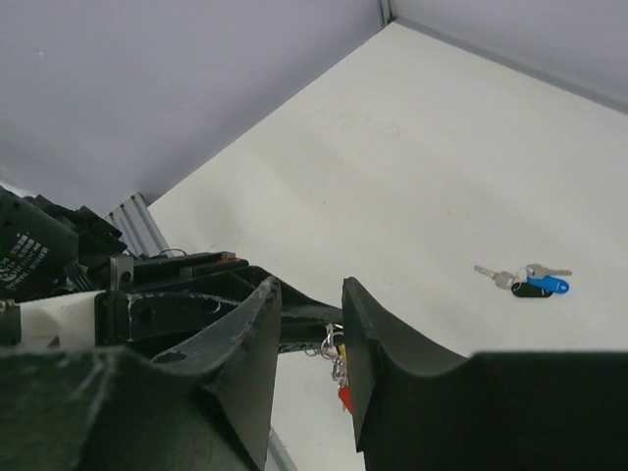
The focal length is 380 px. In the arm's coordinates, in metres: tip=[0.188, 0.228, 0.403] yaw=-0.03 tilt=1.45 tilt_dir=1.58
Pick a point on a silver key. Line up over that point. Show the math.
Silver key: pixel (502, 279)
Where the gripper would land: (407, 415)
Gap right in the picture ~ 0.147 m
Gap up in the picture ~ 0.162 m
Picture right, in the arm's axes = (cos(yaw), sin(yaw)) = (cos(-0.03), sin(-0.03)) = (1.000, -0.030)
Picture up, in the arm's axes = (-sin(yaw), cos(yaw)) = (0.030, 1.000)
Move = gap right * picture right + gap up * picture up = 0.147 * (1.000, -0.030) + 0.162 * (0.030, 1.000) = (0.152, 0.158) m
Goal = tip + move = (0.188, 0.228) + (0.152, 0.158) = (0.340, 0.386) m
Distance to move = sqrt(0.152**2 + 0.158**2) = 0.219 m
Lined up before moving (within 0.02 m)? 0.219 >= 0.02, so no
